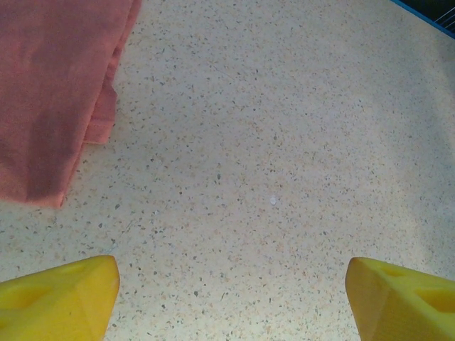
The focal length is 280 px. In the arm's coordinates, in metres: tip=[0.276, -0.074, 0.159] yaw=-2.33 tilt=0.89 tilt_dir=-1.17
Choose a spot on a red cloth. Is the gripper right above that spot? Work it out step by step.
Red cloth: at (62, 45)
Going straight down, the gripper lands at: (148, 265)
Gap right in the image ~ -0.086 m
Gap up in the image ~ 0.158 m
Image right, in the arm's axes = (cos(yaw), sin(yaw)) = (cos(-2.33), sin(-2.33)) = (-0.688, -0.725)
Image up, in the arm's axes = (-sin(yaw), cos(yaw)) = (0.725, -0.688)
Move = gap right * image right + gap up * image up = -0.086 * (-0.688, -0.725) + 0.158 * (0.725, -0.688) = (0.174, -0.046) m
New position = tip + move = (0.276, -0.074) + (0.174, -0.046) = (0.450, -0.120) m
Distance to move = sqrt(0.174**2 + (-0.046)**2) = 0.180 m
Lined up (within 0.02 m)? 0.180 >= 0.02, so no
